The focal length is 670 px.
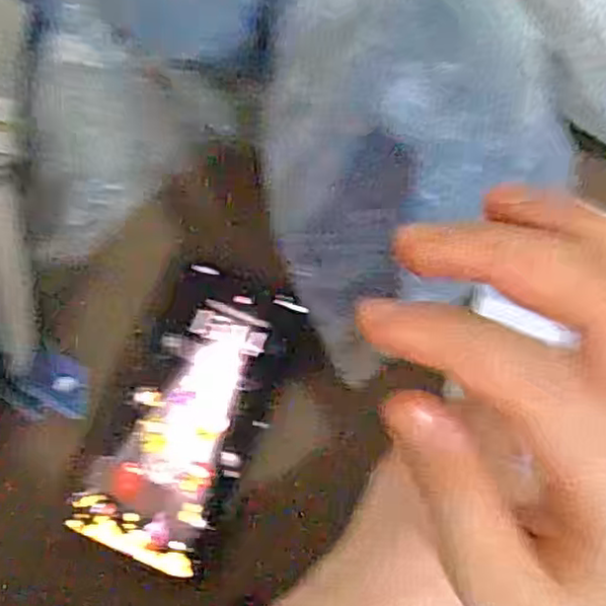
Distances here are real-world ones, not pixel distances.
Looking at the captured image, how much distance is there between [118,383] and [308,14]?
18.9cm

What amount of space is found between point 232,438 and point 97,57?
203 mm

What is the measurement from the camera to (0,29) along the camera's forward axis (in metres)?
0.36

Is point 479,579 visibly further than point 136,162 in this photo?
No

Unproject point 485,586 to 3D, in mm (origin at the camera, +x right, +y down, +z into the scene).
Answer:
(47, 75, 170)

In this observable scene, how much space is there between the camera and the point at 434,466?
0.17 metres

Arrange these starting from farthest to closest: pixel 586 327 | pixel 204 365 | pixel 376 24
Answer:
pixel 204 365 → pixel 376 24 → pixel 586 327

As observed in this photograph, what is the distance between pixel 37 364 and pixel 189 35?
0.18 metres

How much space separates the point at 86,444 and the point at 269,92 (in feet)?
0.63

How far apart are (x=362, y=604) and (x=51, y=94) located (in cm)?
29.1

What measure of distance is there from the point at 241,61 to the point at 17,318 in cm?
16.6

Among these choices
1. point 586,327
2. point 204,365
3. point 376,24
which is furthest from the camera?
point 204,365

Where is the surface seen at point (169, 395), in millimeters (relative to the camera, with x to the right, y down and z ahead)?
(-70, 49, 339)

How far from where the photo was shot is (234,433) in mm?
333

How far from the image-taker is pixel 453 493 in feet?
0.56

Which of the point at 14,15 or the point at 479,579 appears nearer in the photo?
the point at 479,579

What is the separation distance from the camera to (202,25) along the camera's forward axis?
1.184ft

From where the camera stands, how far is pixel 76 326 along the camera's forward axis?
341 mm

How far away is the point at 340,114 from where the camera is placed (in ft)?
1.06

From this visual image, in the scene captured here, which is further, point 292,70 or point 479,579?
point 292,70

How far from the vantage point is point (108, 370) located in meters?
0.34

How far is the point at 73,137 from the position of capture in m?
0.36

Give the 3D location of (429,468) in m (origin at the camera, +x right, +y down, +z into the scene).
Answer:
(0.031, 0.043, 0.169)
